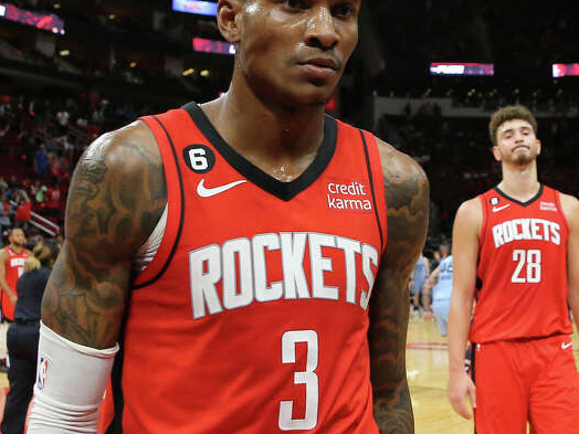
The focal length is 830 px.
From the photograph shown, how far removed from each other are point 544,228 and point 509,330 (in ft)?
1.85

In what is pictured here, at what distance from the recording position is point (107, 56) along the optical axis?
1377 inches

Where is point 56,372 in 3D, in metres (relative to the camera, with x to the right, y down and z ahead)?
(-0.46, 0.31, 1.60)

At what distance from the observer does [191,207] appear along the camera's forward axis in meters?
1.59

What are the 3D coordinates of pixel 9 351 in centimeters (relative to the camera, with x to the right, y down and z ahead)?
(-219, 106, 632)

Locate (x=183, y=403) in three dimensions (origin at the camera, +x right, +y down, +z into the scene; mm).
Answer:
(-203, 360, 1586)

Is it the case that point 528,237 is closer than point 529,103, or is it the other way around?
point 528,237

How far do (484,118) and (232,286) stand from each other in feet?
125

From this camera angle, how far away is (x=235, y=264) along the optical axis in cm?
159

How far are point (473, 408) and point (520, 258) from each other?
0.80m

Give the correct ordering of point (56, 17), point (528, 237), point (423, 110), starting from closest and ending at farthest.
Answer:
point (528, 237) < point (56, 17) < point (423, 110)

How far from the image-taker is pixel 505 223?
443 cm

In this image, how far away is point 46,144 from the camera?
2650cm

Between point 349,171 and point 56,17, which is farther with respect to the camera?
point 56,17

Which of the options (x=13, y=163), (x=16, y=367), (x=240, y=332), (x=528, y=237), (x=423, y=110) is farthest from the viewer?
(x=423, y=110)

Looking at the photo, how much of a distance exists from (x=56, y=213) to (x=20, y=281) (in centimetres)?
1616

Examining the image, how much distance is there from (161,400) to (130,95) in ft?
113

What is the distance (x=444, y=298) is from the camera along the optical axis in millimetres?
12337

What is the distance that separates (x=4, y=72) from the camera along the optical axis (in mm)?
30479

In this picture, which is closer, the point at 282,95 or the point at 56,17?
the point at 282,95

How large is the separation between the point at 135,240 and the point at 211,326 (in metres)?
0.22

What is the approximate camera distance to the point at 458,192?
34786 mm

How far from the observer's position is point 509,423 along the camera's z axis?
4273mm
